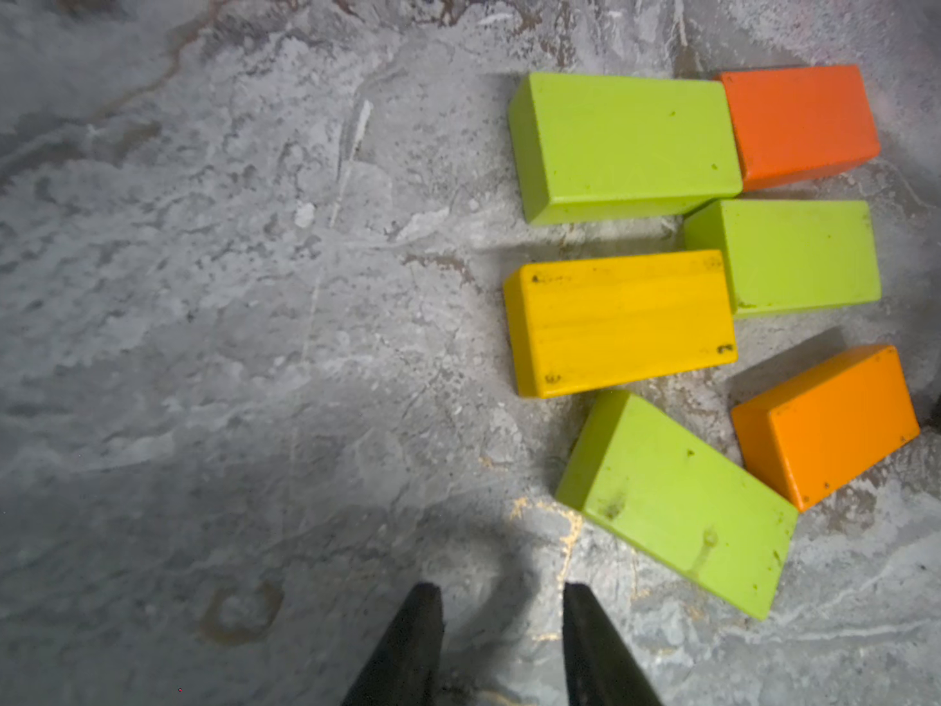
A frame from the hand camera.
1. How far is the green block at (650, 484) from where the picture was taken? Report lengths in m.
0.099
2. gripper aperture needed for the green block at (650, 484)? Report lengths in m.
0.029
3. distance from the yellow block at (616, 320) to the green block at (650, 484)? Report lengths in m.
0.036
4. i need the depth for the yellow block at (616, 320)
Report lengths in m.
0.100
